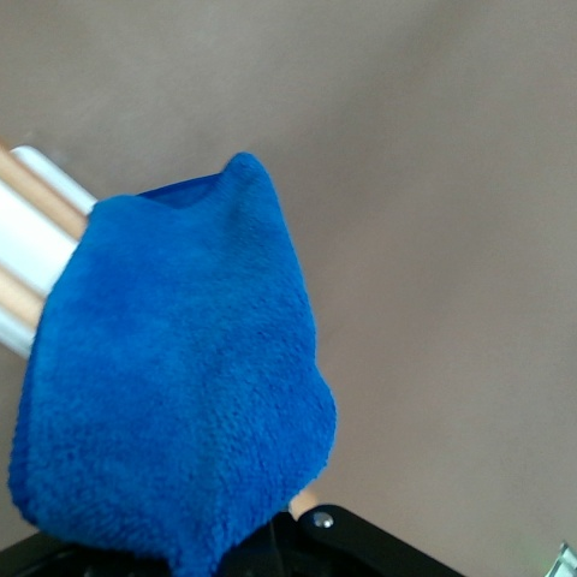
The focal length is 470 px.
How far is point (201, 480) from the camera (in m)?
0.088
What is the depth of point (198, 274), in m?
0.110
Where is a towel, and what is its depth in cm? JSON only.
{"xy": [176, 417], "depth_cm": 8.7}
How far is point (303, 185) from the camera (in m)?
0.382
